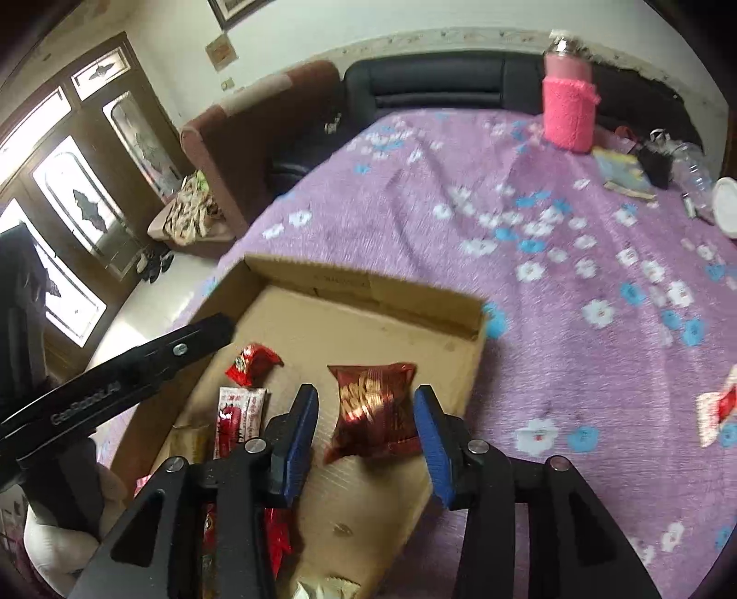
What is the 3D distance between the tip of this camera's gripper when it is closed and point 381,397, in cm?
1.0

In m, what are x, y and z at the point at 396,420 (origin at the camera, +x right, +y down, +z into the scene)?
(0.016, 0.051, 0.135)

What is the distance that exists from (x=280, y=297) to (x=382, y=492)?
0.568 feet

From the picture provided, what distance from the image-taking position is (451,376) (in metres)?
0.16

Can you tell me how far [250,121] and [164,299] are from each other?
1.59 meters

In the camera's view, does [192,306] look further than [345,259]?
Yes

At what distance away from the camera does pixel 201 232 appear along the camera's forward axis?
53.68 inches

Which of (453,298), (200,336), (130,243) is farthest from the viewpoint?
(130,243)

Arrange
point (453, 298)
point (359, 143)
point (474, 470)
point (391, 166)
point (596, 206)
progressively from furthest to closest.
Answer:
point (359, 143) → point (391, 166) → point (596, 206) → point (453, 298) → point (474, 470)

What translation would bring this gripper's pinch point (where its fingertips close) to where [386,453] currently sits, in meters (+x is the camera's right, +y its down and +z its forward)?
(0.010, 0.032, 0.002)

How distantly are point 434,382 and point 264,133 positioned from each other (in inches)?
51.51

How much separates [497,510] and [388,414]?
8.6cm

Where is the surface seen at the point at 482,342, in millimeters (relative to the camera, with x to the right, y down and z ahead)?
(57, 12, 129)

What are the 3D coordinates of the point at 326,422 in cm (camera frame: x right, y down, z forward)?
(-2.3, 6.3, 16.2)

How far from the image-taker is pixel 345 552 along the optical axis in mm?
113

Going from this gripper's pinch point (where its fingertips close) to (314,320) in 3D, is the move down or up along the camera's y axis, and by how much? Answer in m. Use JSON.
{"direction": "up", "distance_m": 0.034}

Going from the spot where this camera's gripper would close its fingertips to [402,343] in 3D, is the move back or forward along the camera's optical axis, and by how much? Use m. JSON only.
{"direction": "forward", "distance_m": 0.051}

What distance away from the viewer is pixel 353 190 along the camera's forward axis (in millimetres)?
299

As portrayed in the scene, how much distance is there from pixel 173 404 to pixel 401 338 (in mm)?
194

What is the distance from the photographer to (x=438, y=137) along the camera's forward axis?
0.34 m

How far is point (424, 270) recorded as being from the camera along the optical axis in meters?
0.21

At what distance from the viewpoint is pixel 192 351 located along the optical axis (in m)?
0.12

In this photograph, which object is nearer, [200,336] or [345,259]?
[200,336]

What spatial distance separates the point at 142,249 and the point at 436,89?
9.397ft

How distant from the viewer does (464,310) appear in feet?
0.49

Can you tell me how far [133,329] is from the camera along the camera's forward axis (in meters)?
1.79
